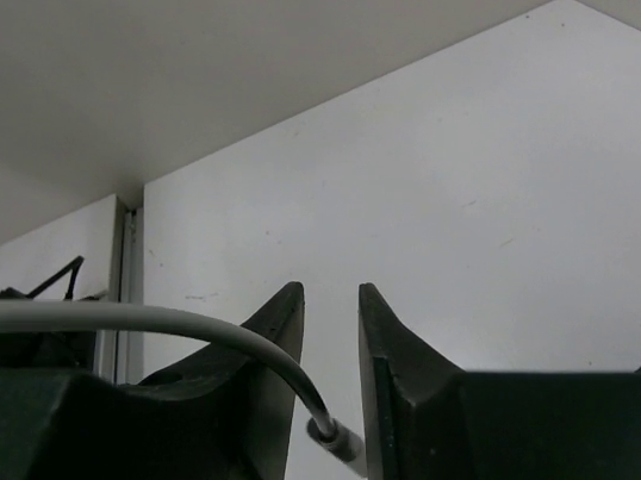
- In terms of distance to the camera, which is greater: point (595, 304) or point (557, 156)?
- Point (557, 156)
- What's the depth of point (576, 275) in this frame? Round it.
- 15 inches
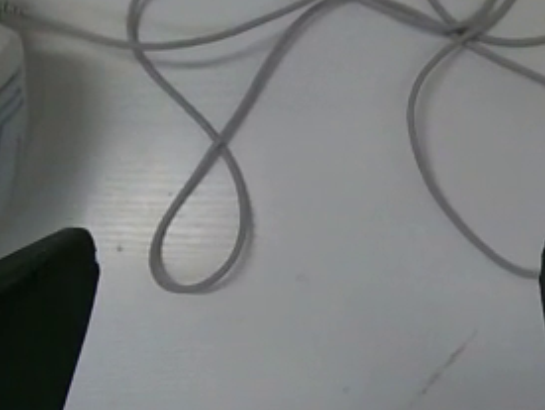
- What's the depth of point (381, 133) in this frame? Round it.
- 17 inches
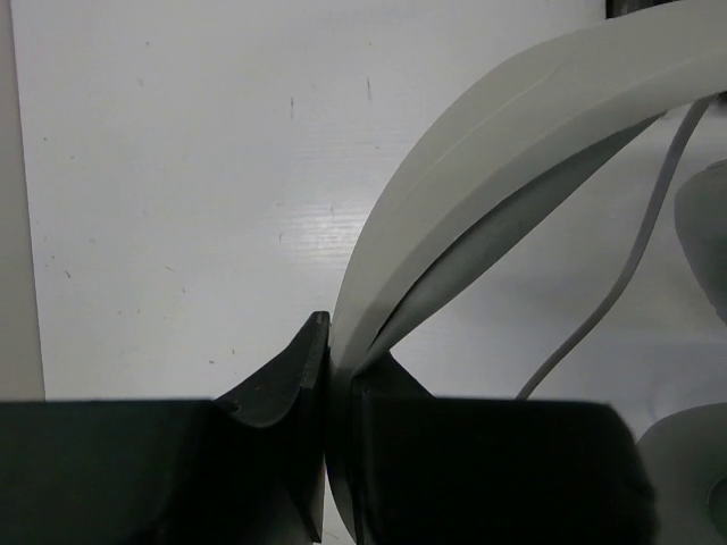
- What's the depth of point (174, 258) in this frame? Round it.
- 16 inches
